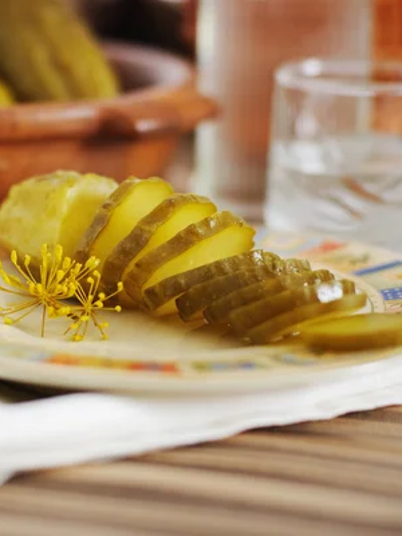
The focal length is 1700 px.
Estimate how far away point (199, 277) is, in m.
0.46
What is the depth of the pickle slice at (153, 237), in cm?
46.9
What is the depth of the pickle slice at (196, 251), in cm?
46.5
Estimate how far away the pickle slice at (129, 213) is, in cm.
47.7
